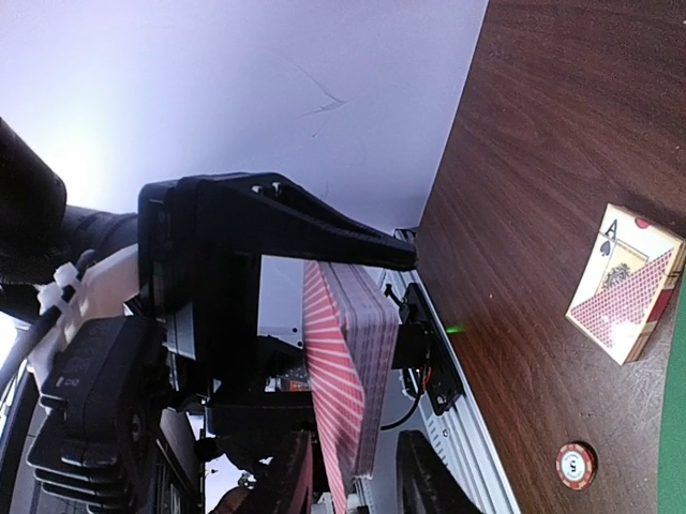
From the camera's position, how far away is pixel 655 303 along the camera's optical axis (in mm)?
166

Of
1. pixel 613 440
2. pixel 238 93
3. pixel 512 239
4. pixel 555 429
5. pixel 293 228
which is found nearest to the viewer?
pixel 293 228

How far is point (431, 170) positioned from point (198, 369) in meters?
0.496

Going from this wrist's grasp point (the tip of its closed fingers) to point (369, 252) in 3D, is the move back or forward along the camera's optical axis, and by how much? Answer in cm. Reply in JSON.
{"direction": "forward", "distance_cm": 3.5}

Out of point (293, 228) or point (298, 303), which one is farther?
point (298, 303)

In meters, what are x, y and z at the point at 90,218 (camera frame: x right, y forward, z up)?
(-0.128, 0.148, 0.018)

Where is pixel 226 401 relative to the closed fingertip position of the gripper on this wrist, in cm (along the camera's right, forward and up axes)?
(-5.3, 4.7, -0.7)

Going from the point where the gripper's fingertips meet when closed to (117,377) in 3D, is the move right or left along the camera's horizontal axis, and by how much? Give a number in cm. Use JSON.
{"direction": "left", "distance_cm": 5.2}

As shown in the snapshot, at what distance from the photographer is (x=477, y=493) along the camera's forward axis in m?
0.337

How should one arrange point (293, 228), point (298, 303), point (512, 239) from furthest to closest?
1. point (298, 303)
2. point (512, 239)
3. point (293, 228)

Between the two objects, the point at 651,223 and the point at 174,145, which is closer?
the point at 651,223

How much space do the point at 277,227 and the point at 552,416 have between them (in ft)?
0.943

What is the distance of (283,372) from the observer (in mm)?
178

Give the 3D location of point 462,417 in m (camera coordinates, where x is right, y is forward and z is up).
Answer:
(0.139, 0.398, -0.198)

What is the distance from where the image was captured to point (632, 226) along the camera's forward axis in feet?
0.606

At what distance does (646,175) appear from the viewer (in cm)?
18.8

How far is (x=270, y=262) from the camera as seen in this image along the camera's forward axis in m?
0.618

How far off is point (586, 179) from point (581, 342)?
0.130 metres

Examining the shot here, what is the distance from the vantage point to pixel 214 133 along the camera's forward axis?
47.4 centimetres

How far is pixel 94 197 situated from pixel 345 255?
56.6 centimetres

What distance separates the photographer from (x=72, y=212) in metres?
0.152

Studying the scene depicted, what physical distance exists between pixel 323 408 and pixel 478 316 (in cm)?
31.3

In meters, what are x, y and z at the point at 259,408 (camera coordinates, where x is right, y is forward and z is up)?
(-0.037, 0.139, -0.064)

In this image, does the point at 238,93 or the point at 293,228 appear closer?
the point at 293,228

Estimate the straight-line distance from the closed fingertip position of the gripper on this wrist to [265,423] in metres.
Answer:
0.063

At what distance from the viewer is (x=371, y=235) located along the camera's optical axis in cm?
14.4

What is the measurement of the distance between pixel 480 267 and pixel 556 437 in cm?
20.4
